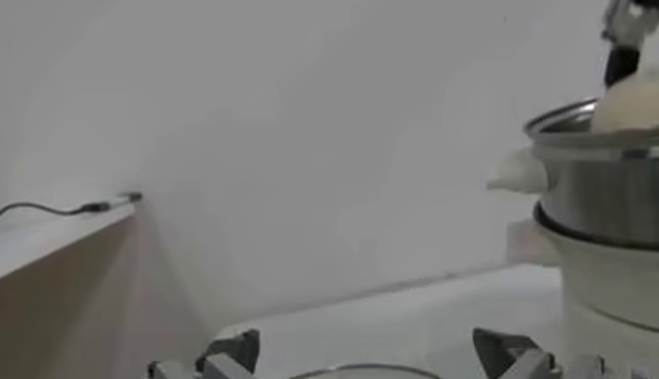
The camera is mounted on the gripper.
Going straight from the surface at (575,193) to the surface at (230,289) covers 55.9 cm.
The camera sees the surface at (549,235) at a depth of 38.6 cm.
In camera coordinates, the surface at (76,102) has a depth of 76.5 cm.
